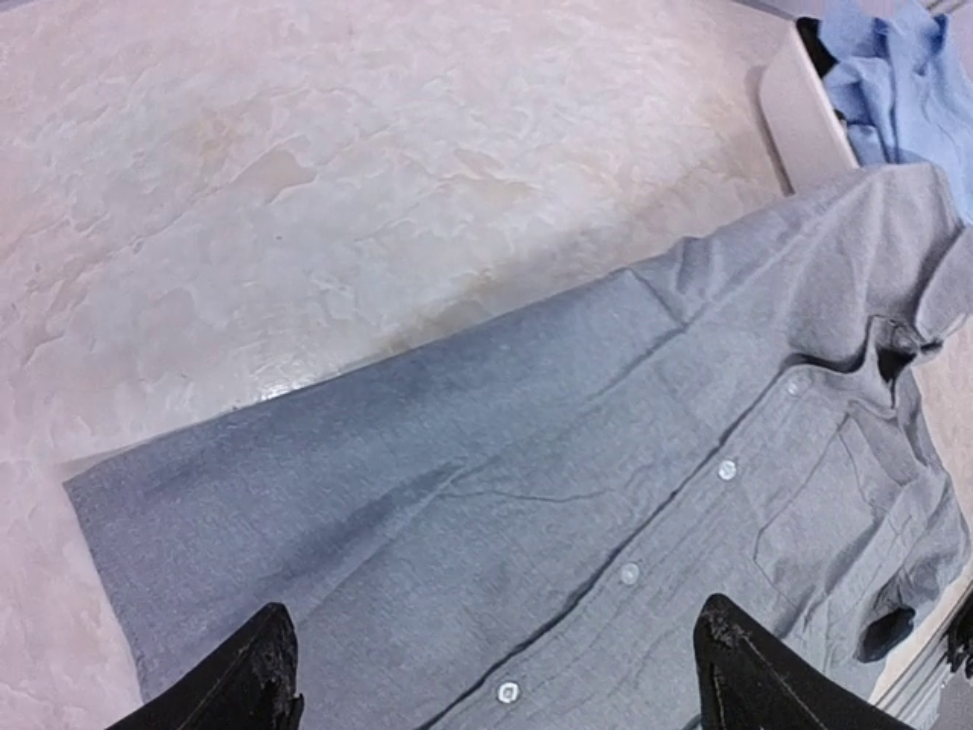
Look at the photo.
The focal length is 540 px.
1. In the picture, do the jaws of the gripper sit to the left or to the right of the pocket?
Left
2. In image coordinates, is the grey cloth @ 519,502 located right or left of the pocket?
Left
